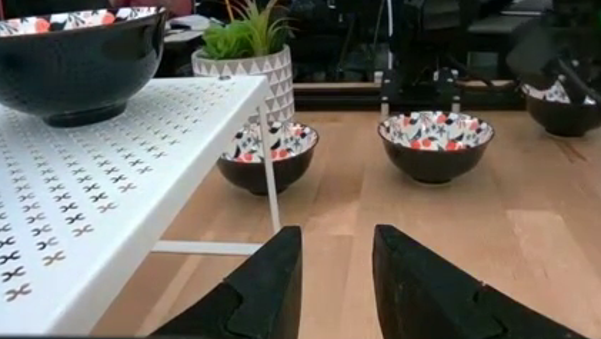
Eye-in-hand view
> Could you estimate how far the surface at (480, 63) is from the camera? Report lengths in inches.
Around 40.5 in.
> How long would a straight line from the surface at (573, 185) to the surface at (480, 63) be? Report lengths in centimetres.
About 61.8 cm apart.
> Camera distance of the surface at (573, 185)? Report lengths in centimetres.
Somewhere near 47.6 cm.
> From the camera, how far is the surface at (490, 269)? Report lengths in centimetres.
Roughly 36.2 cm.
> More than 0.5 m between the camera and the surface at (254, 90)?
no
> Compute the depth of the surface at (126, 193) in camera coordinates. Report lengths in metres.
It's 0.180 m away.
